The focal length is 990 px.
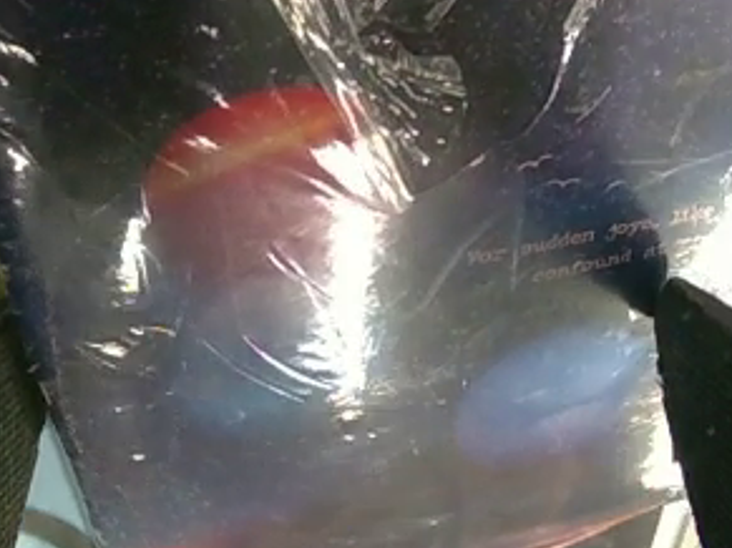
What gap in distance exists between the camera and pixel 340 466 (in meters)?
0.150

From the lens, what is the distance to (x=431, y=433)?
15.1 cm

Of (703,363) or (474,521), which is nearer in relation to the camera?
(703,363)

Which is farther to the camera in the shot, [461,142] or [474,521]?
[474,521]

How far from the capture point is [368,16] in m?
0.101

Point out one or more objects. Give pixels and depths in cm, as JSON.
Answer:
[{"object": "navy book", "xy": [373, 64], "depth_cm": 10.5}]

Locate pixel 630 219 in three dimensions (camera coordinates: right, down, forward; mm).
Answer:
(36, -8, 134)

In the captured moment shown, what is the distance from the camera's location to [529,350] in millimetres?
146

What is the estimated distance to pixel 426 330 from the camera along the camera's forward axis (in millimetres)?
136

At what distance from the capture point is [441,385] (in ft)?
0.475

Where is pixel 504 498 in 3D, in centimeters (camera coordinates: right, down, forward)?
(2.3, 3.7, 16.9)

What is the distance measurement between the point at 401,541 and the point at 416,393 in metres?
0.035

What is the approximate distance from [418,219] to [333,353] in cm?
2.3

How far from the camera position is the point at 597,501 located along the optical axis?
0.584ft

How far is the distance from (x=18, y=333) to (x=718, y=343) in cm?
8.6

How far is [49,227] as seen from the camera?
10.7 centimetres

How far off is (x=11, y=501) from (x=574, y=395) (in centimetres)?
8.3

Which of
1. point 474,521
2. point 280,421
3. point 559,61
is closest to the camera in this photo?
point 559,61
